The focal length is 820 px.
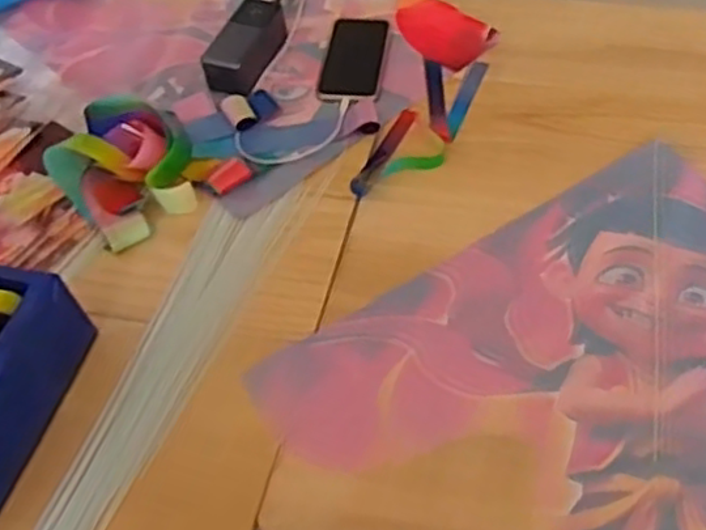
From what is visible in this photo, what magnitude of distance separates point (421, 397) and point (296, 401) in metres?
0.112

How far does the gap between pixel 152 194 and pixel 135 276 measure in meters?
0.097

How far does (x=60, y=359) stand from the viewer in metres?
0.765

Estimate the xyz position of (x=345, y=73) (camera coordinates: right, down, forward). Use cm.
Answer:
(-0.6, -23.2, 99.5)

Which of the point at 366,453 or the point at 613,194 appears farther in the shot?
the point at 613,194

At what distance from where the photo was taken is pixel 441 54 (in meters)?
1.009

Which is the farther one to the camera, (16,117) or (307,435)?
(16,117)

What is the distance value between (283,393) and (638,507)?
321 millimetres

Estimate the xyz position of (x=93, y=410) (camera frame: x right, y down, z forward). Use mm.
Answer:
(-226, 128, 775)

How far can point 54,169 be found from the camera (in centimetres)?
90.2

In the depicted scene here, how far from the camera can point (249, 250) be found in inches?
33.50

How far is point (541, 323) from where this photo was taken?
759 millimetres

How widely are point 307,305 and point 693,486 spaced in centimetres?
38.6

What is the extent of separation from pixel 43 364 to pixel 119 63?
456mm

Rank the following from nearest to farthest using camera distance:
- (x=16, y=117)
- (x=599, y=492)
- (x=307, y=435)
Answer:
(x=599, y=492)
(x=307, y=435)
(x=16, y=117)

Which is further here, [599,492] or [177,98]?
[177,98]

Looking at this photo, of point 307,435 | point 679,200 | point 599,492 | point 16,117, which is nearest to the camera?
point 599,492

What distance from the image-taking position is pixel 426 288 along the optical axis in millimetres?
801

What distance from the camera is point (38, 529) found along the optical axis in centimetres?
69.6

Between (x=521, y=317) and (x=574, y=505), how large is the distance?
18.3 cm

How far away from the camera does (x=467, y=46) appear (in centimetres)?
101.1

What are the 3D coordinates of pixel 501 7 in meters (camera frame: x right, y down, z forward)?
(0.192, -0.332, 1.024)

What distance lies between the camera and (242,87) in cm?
96.7
